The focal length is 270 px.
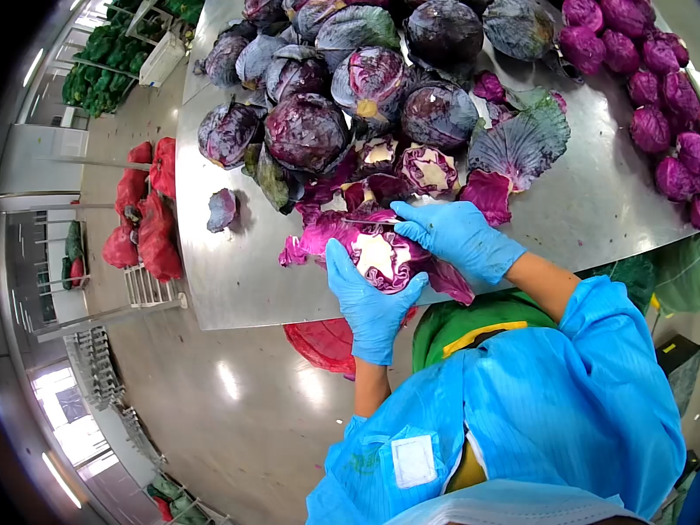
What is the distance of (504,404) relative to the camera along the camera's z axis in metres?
0.173

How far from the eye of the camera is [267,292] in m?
0.600

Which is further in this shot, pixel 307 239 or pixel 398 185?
pixel 307 239

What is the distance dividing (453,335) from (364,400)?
0.178m

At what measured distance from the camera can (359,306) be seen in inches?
13.66

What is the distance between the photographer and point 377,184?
1.363 feet

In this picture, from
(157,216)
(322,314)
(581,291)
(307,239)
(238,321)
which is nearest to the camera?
(581,291)

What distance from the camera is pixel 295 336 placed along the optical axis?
30.74 inches

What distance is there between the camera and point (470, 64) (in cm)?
37.3

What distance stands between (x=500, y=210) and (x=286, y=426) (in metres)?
2.061

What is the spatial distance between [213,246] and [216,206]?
10.5 cm

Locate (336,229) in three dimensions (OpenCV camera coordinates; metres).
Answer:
(-0.024, -0.059, 0.489)

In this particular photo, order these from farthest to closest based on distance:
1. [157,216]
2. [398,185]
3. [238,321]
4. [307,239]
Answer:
[157,216], [238,321], [307,239], [398,185]

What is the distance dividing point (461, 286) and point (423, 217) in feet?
0.583

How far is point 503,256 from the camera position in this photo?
279 millimetres

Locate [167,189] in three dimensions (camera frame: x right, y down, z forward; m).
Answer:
(-1.017, -0.385, 1.194)

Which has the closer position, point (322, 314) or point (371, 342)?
point (371, 342)

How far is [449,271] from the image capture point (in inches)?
17.36

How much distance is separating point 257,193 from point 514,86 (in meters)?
0.599

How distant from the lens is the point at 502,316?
0.375 metres

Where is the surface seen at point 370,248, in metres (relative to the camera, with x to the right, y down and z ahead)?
(0.028, -0.019, 0.364)

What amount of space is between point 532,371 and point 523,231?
292 mm

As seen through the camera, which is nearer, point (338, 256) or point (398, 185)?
point (338, 256)
